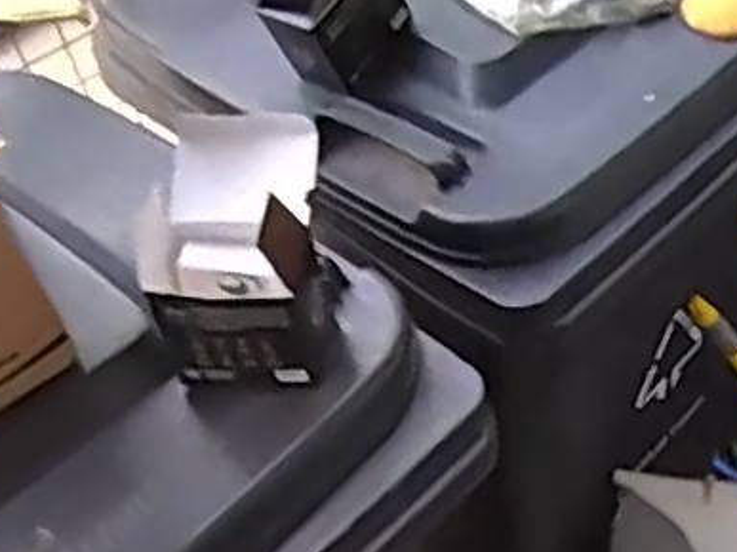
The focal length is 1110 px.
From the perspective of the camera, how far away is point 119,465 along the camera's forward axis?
0.708 m

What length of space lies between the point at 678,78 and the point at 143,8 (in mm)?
521

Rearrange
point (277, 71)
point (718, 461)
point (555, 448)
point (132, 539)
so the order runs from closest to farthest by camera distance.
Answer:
point (132, 539)
point (277, 71)
point (555, 448)
point (718, 461)

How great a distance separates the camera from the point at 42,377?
0.715 m

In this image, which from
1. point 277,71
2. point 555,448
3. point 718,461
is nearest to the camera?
point 277,71

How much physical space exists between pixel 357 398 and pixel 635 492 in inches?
23.06

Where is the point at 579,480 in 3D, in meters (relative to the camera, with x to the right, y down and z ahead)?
(0.250, 0.243, 1.291)

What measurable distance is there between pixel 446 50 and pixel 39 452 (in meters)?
0.463

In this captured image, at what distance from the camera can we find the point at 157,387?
74.9cm

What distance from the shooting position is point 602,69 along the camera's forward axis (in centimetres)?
92.3

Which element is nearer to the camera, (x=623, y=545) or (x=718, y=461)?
(x=623, y=545)

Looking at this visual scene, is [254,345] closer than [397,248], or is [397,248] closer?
[254,345]

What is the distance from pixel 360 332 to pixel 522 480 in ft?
1.939

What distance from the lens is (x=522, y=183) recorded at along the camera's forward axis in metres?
0.862

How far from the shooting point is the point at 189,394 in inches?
29.11

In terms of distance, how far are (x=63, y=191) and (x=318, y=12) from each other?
25.7cm

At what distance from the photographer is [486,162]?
87.4 cm

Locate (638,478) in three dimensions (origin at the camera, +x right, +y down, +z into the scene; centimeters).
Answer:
(29.9, 22.5, 119.8)

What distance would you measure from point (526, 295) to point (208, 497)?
28.1 cm

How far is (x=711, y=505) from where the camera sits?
1193 millimetres

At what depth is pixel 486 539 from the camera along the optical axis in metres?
1.350

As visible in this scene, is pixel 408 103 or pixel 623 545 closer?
pixel 408 103

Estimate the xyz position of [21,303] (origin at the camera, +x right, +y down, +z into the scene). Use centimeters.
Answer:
(-20.5, 1.7, 68.5)
